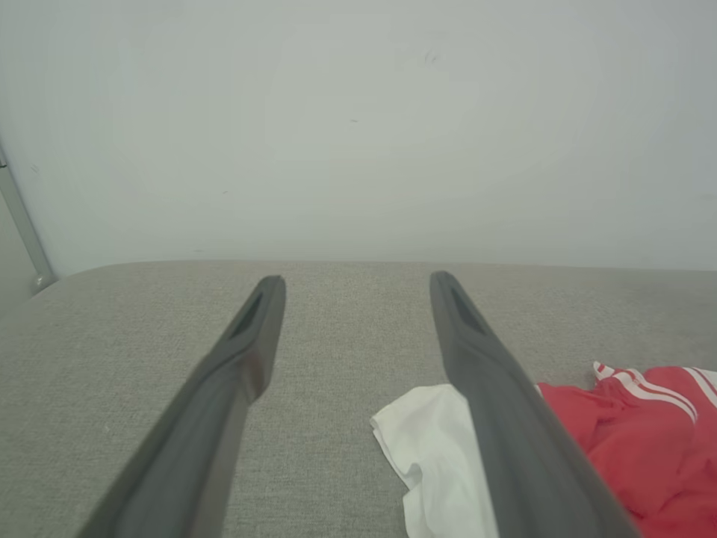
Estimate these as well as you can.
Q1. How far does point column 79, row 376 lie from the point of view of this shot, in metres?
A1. 0.303 m

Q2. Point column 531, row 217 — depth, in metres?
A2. 0.622 m

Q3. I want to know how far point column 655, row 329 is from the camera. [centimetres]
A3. 35.8 cm

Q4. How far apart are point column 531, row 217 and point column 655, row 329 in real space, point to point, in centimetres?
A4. 30.5 cm

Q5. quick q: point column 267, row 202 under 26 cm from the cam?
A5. no

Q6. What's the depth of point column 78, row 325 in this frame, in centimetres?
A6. 36.4 cm

